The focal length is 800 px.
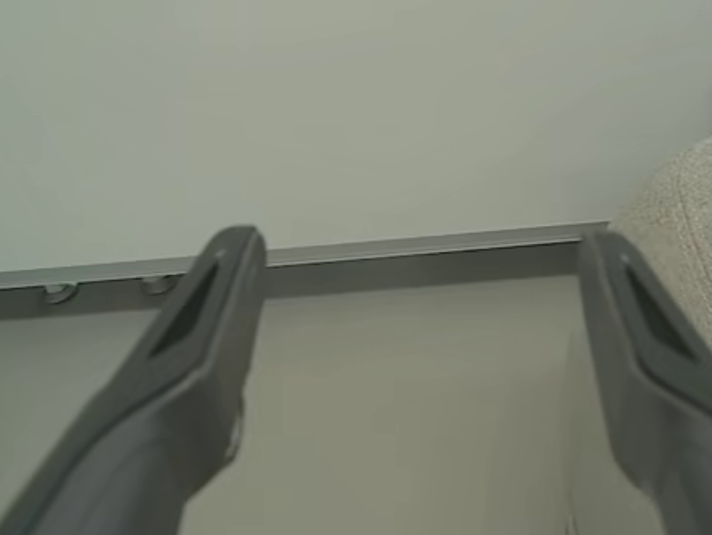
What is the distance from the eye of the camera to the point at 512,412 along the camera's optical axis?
66.2 centimetres

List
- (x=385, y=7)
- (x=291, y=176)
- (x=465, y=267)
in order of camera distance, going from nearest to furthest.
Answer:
1. (x=385, y=7)
2. (x=291, y=176)
3. (x=465, y=267)

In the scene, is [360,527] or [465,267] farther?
[465,267]

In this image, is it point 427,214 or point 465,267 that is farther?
point 465,267

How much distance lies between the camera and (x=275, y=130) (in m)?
0.66

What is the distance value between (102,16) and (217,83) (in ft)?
0.32

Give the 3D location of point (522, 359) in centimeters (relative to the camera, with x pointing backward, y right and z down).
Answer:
(-70.2, 14.8, 8.0)

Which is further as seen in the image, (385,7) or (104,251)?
(104,251)

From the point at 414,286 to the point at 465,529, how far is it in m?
0.26

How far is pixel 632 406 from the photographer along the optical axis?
0.282ft

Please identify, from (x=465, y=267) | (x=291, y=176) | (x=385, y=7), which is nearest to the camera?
(x=385, y=7)

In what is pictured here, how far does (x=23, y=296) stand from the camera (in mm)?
859

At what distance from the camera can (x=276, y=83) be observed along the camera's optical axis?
0.63 m

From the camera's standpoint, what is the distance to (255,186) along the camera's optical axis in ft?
2.28

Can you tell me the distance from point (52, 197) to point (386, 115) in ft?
1.01

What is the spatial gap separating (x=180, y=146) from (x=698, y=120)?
0.44 metres

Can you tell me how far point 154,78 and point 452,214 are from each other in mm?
282

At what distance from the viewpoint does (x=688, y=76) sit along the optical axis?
0.61m

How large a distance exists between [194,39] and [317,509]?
37.3 centimetres

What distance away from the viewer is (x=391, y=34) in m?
0.60

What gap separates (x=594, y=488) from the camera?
0.38 m

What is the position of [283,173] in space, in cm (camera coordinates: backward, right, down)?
(-68.5, -6.2, -8.2)

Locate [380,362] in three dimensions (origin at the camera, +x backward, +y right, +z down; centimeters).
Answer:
(-72.3, 2.3, 8.5)
